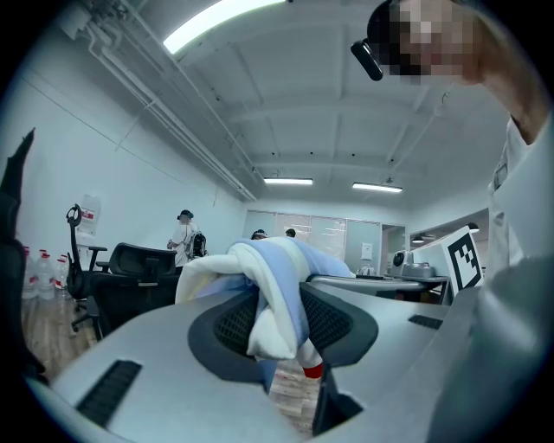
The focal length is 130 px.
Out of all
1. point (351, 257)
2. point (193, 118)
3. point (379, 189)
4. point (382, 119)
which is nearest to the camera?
point (382, 119)

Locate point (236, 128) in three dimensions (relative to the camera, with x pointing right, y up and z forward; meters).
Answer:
(-0.914, 2.067, 2.525)

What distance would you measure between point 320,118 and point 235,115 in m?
1.64

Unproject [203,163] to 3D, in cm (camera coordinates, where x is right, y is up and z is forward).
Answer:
(-166.5, 127.3, 260.5)

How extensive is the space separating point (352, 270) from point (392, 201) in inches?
95.63

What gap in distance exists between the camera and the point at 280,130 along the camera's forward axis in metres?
2.48

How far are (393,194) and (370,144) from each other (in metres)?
2.01

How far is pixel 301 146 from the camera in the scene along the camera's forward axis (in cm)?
285.8

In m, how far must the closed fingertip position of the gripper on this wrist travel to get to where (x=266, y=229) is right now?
3.84

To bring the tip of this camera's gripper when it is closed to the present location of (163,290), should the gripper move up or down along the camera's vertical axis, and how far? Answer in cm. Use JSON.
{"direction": "down", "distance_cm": 28.6}

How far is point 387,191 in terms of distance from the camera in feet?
10.77

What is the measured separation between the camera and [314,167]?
3.33m

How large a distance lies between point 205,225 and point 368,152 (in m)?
4.21

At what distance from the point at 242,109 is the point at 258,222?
3.00 metres

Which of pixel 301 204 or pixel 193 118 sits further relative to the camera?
pixel 301 204

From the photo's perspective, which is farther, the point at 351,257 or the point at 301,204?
the point at 301,204

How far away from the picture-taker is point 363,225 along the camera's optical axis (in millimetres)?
3291

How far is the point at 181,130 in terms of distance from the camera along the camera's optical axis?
151.6cm

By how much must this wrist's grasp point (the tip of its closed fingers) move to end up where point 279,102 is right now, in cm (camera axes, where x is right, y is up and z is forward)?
(2.5, 214.6, 175.0)

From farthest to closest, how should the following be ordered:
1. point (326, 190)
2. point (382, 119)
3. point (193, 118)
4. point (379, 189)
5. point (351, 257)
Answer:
point (326, 190) → point (351, 257) → point (379, 189) → point (193, 118) → point (382, 119)

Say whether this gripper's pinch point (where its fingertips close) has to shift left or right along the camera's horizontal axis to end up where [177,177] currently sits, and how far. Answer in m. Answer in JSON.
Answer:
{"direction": "left", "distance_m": 1.886}

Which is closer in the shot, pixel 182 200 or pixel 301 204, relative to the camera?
pixel 182 200

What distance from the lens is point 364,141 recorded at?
2245mm

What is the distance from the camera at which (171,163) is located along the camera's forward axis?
1875mm

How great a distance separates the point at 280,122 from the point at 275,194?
2.18 metres

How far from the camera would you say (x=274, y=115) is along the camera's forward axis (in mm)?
2131

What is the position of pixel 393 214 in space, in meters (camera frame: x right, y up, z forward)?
(3.421, 0.171, 3.108)
